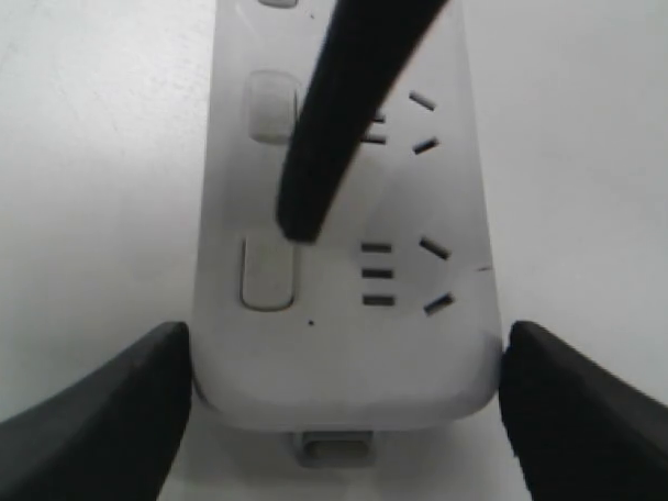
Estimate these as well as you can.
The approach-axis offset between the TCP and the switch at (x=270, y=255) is 0.6 centimetres.
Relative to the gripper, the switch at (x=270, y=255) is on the left.
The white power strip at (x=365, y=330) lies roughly 1.5 centimetres from the fingertips.
